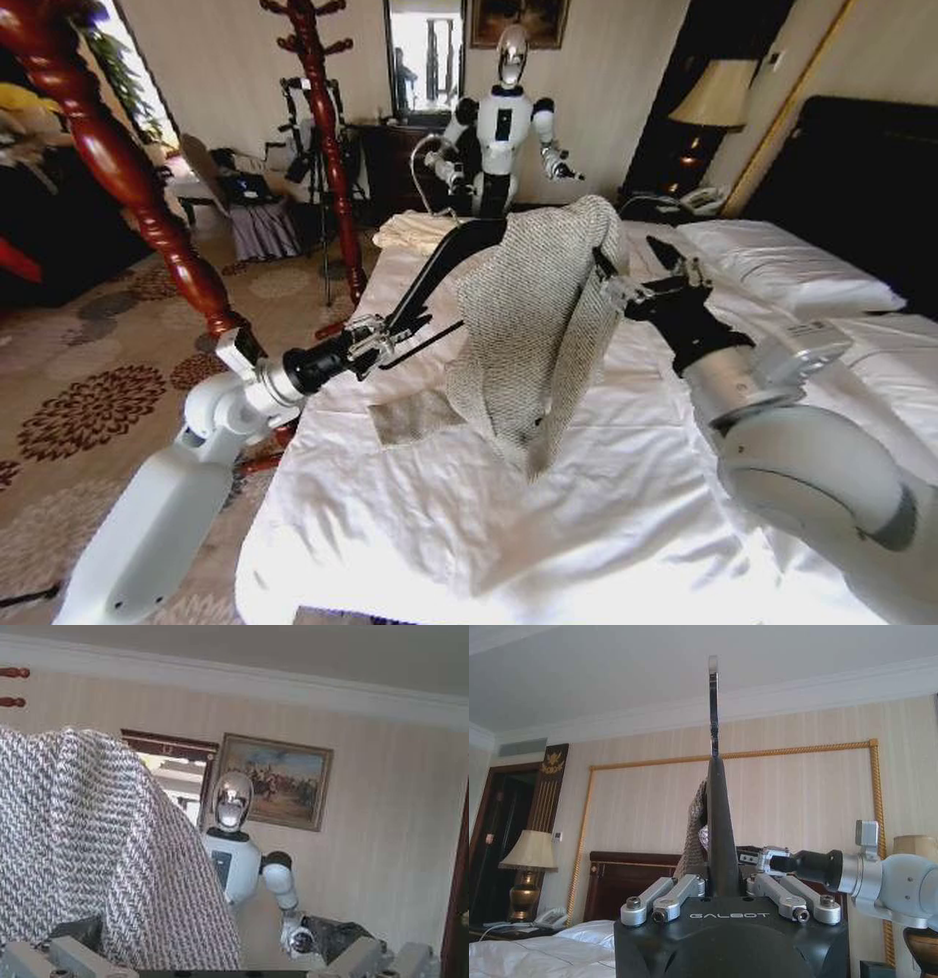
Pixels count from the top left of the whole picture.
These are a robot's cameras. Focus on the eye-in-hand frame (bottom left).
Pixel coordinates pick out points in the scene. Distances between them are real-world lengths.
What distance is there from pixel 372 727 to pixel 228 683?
1115mm

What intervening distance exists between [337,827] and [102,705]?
6.574ft

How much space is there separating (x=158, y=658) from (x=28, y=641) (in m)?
1.082

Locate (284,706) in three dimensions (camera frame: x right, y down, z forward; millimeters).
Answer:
(363, -708, 3729)

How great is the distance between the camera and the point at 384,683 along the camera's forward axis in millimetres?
3644

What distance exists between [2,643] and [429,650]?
3.126m

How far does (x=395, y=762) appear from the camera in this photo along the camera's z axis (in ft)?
12.082

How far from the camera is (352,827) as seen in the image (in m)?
3.644

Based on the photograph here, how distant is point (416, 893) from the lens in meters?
3.596

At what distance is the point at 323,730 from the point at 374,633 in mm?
920

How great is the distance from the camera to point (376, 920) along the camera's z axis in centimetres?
357.9

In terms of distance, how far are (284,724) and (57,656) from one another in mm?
1855

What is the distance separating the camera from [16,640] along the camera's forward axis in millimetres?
3775

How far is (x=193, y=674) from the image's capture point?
3.758 meters

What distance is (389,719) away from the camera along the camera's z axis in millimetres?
3711

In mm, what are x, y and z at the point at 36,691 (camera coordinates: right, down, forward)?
(-1558, -866, 3712)

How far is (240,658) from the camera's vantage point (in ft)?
11.605

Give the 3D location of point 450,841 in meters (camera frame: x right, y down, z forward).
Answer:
(1.532, 0.287, 3.625)
